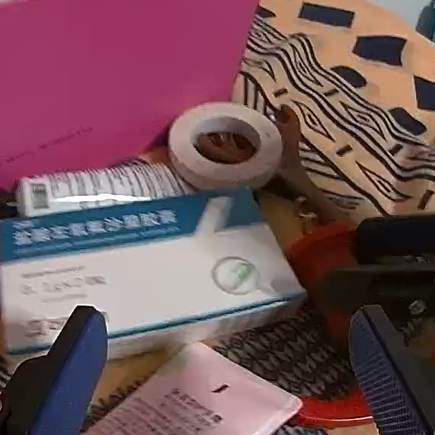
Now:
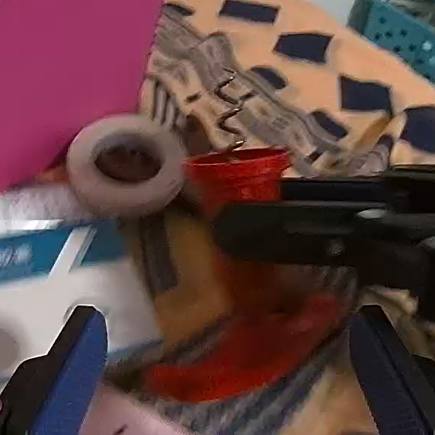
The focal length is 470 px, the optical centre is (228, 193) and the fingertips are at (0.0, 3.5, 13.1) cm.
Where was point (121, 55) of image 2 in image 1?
[218, 45]
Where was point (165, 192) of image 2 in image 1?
[263, 172]
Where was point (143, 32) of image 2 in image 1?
[240, 23]
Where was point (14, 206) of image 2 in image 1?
[118, 180]
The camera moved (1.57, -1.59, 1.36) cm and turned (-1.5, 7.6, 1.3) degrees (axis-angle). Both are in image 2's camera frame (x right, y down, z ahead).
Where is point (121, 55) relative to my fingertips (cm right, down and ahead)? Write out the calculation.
Match in image 1: (218, 45)
Lens distortion: too large to triangulate
Estimated depth ≈ 21.8 cm
Right of the camera ≈ -5.2 cm
Down from the camera ≈ -6.7 cm
Offset = (right, down, depth) - fingertips = (-5.2, -6.7, 21.8) - (0.0, 3.5, 13.1) = (-5.2, -10.2, 8.7) cm
Would the fingertips close on that exact spot? no
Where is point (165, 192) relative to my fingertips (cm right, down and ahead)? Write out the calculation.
Match in image 1: (263, 172)
Lens distortion: small
Without the rotation = (263, 172) rotated by (1.5, -7.6, -1.3) degrees = (200, 160)
Parallax in x = 200 - 165 = 35 px
Pixels from centre = 200 - 228 = -28 px
Depth = (focal length · move right - pixels from centre · move ahead) / parallax = (470 · 1.57 - (-28) · 1.36) / 35 = (737.9 - (-38.08)) / 35 = 775.98 / 35 = 22.2 cm
Right of the camera = (x - centre x) · depth / focal length = (165 - 228) · 22.2 / 470 = -3.0 cm
Down from the camera = (y - centre y) · depth / focal length = (192 - 193) · 22.2 / 470 = 0.0 cm
Offset = (right, down, depth) - fingertips = (-3.0, 0.0, 22.2) - (0.0, 3.5, 13.1) = (-3.0, -3.5, 9.1) cm
Would the fingertips close on that exact spot? no
